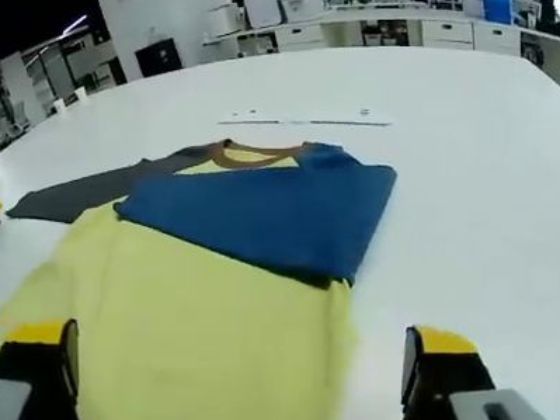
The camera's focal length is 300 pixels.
Q1. Estimate the distance between the camera and pixel 35,212. In cm, please.
A1. 36.7

Q2. Estimate the distance between the camera and pixel 212,11. In cm, please.
A2. 211.9

Q3. Estimate the distance between the camera and pixel 456,16. In cm, please.
A3. 170.0

Q4. Estimate the distance between the camera and pixel 132,106. In cm, please.
A4. 78.9

Q5. Estimate the distance between the camera and pixel 216,235. In cm, please.
A5. 25.6

Q6. Estimate the distance between the camera and pixel 277,72. In cm, please.
A6. 70.6

Q7. How far into the scene is pixel 80,162, counting from the camera in cm?
A7. 50.4

Q8. Let me check the distance from pixel 80,162 to pixel 216,235. In cm, please.
A8. 44.6

